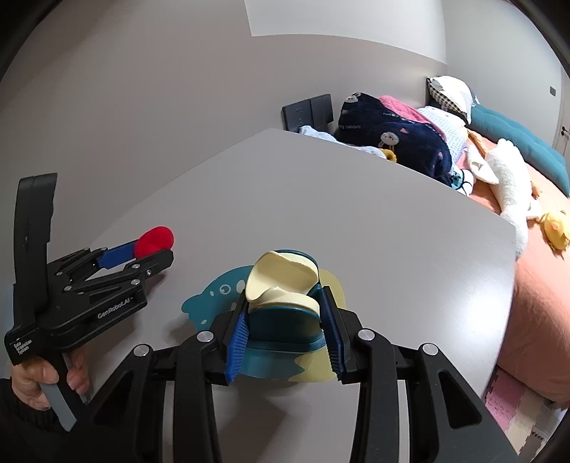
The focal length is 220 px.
Need to know the nearer one: the spot at pixel (459, 321) or the spot at pixel (353, 143).
A. the spot at pixel (459, 321) B. the spot at pixel (353, 143)
A. the spot at pixel (459, 321)

Please estimate how far the spot at pixel (400, 360) lies from the spot at pixel (225, 305).
A. 0.18 meters B. 0.10 meters
B. 0.10 meters

is the spot at pixel (225, 305) further away than 0.3 meters from cam
A. No B. Yes
A. No

